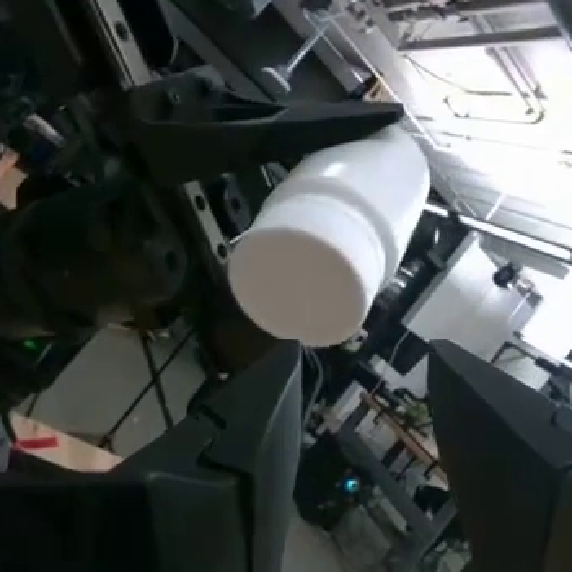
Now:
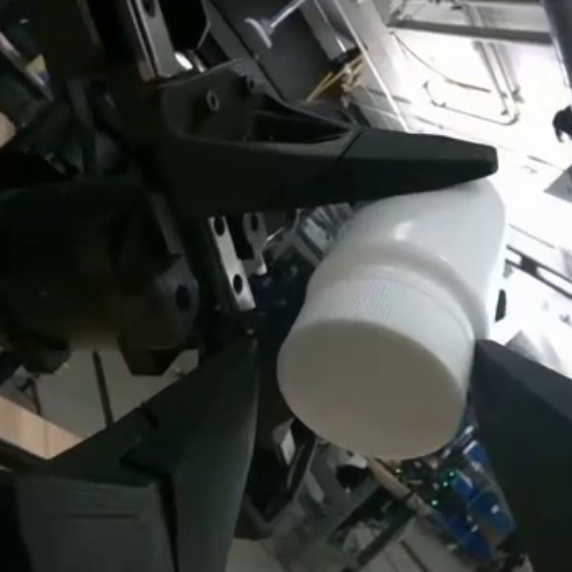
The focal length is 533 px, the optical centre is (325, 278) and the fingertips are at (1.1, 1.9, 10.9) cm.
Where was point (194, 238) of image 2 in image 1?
[184, 222]
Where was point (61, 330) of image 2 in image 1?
[88, 310]
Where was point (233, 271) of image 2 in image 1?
[217, 241]
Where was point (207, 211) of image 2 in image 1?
[178, 179]
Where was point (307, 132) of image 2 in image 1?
[254, 113]
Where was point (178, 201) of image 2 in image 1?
[154, 175]
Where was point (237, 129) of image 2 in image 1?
[198, 117]
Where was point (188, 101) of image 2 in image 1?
[154, 98]
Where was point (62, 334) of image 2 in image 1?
[89, 313]
